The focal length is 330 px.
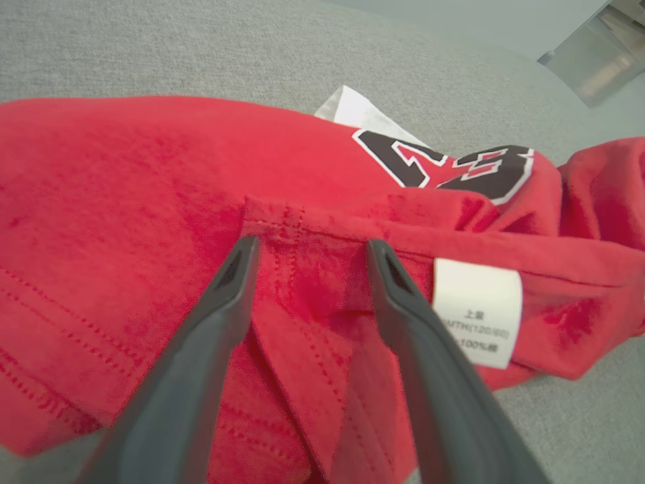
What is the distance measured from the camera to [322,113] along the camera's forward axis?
0.172 metres

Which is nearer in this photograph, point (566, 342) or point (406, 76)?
point (566, 342)

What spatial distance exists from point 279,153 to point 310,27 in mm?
167

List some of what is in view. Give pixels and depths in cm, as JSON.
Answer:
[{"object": "care label", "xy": [477, 313], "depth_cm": 10.0}]

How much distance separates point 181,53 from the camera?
15.9 cm

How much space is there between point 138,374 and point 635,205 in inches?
7.59

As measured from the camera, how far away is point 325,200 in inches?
4.74

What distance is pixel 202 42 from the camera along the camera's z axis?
0.560ft

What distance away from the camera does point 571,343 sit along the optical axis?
0.157 meters

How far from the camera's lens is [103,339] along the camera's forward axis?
0.083m

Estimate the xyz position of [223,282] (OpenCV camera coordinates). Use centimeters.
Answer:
(-2.6, 1.1, 8.6)

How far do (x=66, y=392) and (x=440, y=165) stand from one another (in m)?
0.177

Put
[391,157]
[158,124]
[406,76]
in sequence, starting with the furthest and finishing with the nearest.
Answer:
[406,76] > [391,157] > [158,124]

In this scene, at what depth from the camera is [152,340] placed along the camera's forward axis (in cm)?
8.8

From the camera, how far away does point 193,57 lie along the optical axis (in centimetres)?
16.2

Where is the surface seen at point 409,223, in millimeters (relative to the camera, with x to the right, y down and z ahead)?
(31, -7, 121)

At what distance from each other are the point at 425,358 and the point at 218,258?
6.6 centimetres

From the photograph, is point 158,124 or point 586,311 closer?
point 158,124
